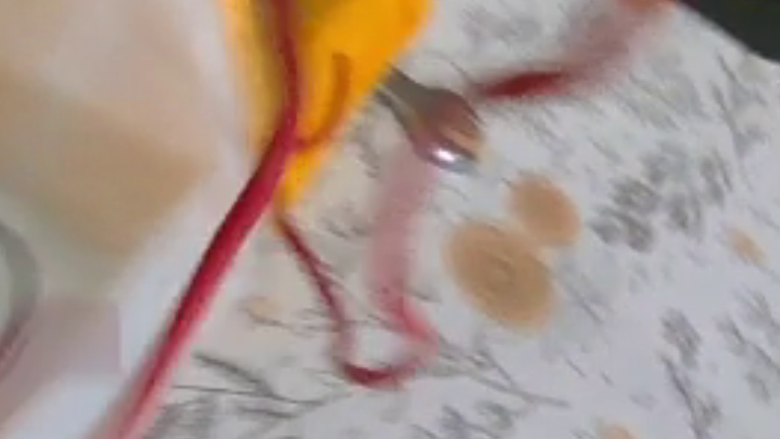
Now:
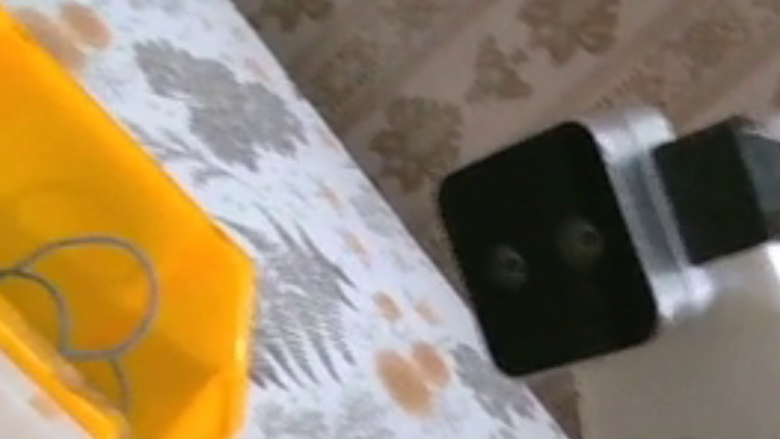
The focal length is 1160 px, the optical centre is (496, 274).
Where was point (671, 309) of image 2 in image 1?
out of view
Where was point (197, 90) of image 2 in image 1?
out of view
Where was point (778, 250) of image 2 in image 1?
moved
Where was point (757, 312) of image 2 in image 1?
moved
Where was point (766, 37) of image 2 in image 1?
out of view
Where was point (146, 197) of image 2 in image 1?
out of view
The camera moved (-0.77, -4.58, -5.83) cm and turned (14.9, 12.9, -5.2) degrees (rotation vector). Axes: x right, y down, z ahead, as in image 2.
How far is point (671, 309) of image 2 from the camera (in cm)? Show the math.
In image 1: out of view, so can't triangulate
Estimated depth: about 19.6 cm
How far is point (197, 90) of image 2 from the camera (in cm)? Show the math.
In image 1: out of view, so can't triangulate
Estimated depth: about 62.2 cm
